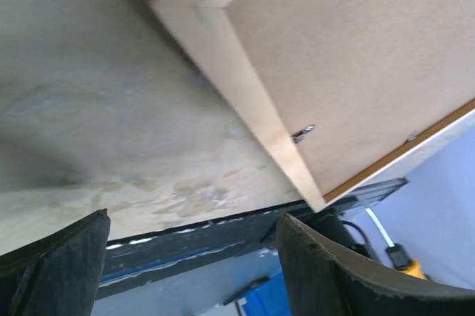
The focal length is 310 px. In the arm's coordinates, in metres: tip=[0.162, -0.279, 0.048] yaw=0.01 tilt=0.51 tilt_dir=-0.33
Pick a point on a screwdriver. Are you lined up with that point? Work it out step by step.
Screwdriver: pixel (406, 264)
Going straight down, the gripper lands at: (163, 161)
Error right in the image ≈ 0.138 m
Error up in the image ≈ -0.091 m
Image right, in the arm's axes = (cos(yaw), sin(yaw)) = (cos(0.01), sin(0.01)) = (1.000, 0.010)
Image up, in the arm's axes = (-sin(yaw), cos(yaw)) = (-0.010, 1.000)
Move = error right · image right + error up · image up = 0.138 · (1.000, 0.010) + (-0.091) · (-0.010, 1.000) = (0.139, -0.090) m
New position = tip + move = (0.162, -0.279) + (0.139, -0.090) = (0.301, -0.369) m
Distance to move = √(0.139² + (-0.090)²) = 0.166 m
Lined up (within 0.02 m)? 0.166 ≥ 0.02, so no
